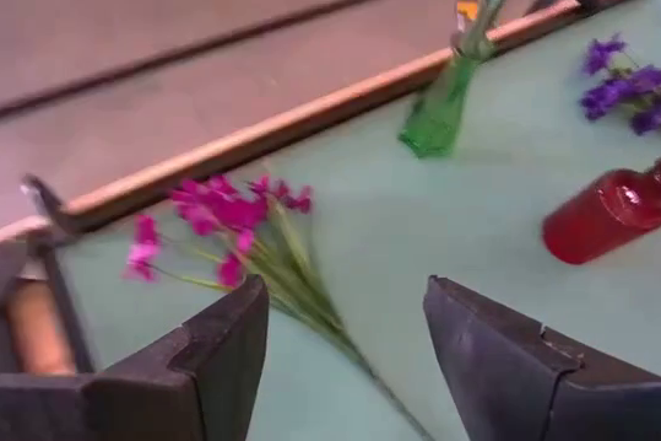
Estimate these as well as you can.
approach-axis distance from fingertips to the green vase (cm)	32.2
the green vase lateral displacement relative to the gripper (cm; count right as positive)	10.9
